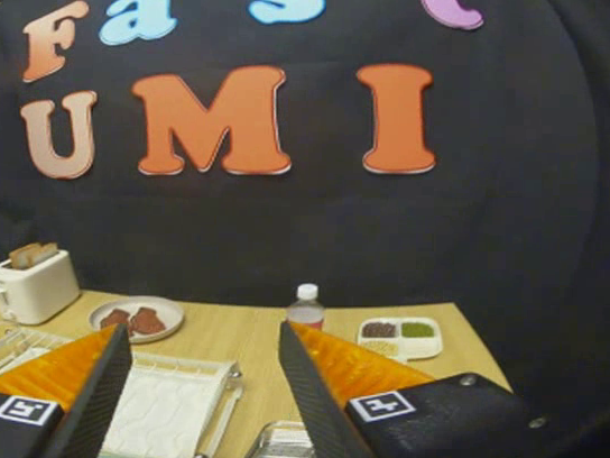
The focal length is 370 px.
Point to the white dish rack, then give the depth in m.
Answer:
(173, 413), 0.429 m

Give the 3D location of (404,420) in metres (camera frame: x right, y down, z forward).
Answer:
(0.028, 0.052, 0.076)

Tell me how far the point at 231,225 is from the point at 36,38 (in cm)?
75.4

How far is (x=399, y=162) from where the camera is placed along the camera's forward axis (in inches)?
27.36

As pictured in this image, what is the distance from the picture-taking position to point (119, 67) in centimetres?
65.0

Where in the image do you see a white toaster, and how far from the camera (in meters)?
(31,286), 0.563 meters

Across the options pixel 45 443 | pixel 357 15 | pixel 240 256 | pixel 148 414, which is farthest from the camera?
pixel 240 256

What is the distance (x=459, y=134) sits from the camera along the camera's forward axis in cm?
67.2

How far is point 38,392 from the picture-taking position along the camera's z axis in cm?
7.4

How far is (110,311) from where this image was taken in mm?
678

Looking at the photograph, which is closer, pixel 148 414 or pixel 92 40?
pixel 148 414

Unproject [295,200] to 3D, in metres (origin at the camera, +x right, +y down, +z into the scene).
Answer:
(-0.018, -0.064, 0.722)

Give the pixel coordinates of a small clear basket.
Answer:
(280, 452)

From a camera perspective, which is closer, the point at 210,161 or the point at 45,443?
the point at 45,443

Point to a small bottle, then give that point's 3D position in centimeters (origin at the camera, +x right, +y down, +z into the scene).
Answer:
(305, 308), at (0.5, 13.2, 53.2)

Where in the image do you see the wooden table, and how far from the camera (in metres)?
(240, 335), 0.674 metres

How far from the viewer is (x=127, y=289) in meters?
0.815

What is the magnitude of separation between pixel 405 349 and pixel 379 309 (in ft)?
0.594

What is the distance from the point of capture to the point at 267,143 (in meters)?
0.688

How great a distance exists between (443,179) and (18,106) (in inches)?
40.91

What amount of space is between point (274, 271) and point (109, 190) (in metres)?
0.426

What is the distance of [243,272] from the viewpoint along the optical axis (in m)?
0.775
